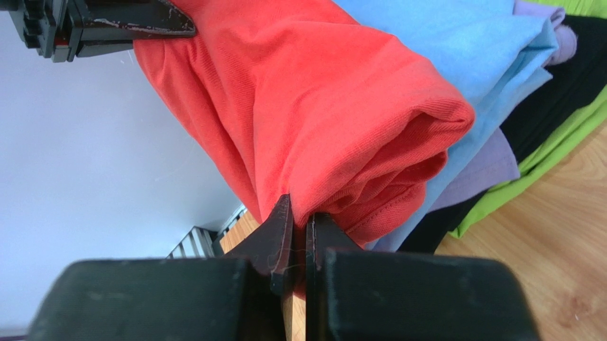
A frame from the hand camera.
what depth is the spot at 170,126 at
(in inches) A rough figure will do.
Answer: around 16in
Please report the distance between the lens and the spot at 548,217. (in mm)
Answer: around 257mm
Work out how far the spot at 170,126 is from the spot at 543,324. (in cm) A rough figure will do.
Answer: around 44cm
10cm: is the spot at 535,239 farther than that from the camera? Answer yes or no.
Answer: yes
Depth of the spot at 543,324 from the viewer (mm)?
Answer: around 238mm
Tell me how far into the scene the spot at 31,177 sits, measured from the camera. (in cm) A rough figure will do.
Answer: around 36cm
